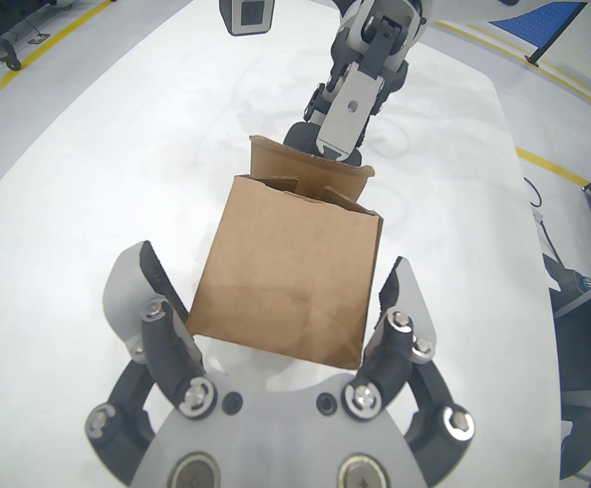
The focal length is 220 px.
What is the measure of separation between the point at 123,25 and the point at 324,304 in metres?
2.241

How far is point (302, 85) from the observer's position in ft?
0.976

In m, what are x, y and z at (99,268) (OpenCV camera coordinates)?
(-0.145, 0.017, 0.170)

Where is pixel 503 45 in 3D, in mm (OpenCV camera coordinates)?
(2170, -1988, 1855)

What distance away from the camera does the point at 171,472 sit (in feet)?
0.144

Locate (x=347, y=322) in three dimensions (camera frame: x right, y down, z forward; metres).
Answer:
(0.031, 0.035, 0.104)

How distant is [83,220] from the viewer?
0.183 m

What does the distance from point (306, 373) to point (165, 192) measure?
19.8 centimetres

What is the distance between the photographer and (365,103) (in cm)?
11.7

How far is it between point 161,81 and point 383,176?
0.296 meters

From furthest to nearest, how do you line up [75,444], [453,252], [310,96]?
1. [310,96]
2. [453,252]
3. [75,444]

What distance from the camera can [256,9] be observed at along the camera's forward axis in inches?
5.60

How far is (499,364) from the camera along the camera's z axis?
0.619 ft

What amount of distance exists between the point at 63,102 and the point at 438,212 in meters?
1.652

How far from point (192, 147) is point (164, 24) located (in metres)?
0.266

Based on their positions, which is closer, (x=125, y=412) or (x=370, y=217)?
(x=125, y=412)

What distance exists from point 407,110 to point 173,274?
1.244ft

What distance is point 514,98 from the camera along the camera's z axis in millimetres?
1562

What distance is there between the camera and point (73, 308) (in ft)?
0.510

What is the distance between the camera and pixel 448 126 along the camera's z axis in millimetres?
318

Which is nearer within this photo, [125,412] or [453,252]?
[125,412]

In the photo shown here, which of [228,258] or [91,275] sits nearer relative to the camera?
[228,258]

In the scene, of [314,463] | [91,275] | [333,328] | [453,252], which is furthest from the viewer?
[453,252]
